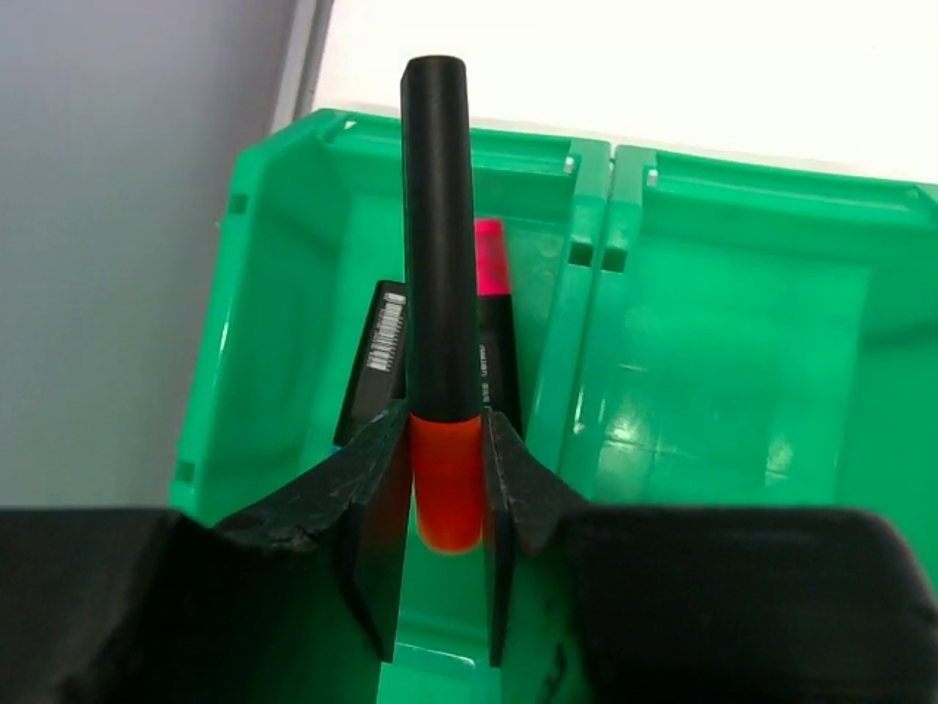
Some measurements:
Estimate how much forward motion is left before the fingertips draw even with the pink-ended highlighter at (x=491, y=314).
75 millimetres more.
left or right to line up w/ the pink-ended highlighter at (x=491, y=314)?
From what I can see, right.
